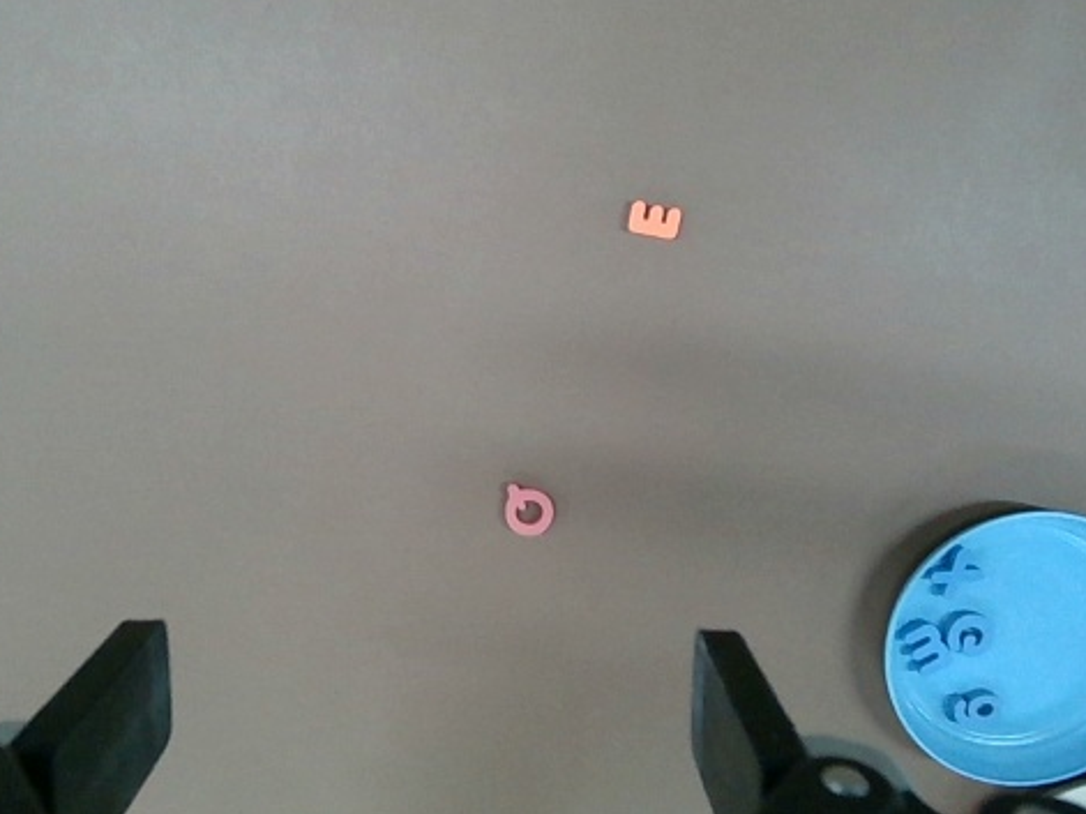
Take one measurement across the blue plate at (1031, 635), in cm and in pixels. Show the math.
Real size ≈ 19.4 cm
Opposite edges: (1031, 513), (1031, 785)
Apparent size = 785 - 513 = 272 px
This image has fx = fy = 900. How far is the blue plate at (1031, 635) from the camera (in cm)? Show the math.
Depth = focal length * real size / apparent size = 900 * 19.4 / 272 = 64.2 cm
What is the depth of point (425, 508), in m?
0.614
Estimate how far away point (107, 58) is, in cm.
57.5
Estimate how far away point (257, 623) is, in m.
0.627
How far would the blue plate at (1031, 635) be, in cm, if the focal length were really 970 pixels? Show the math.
Depth = focal length * real size / apparent size = 970 * 19.4 / 272 = 69.2 cm
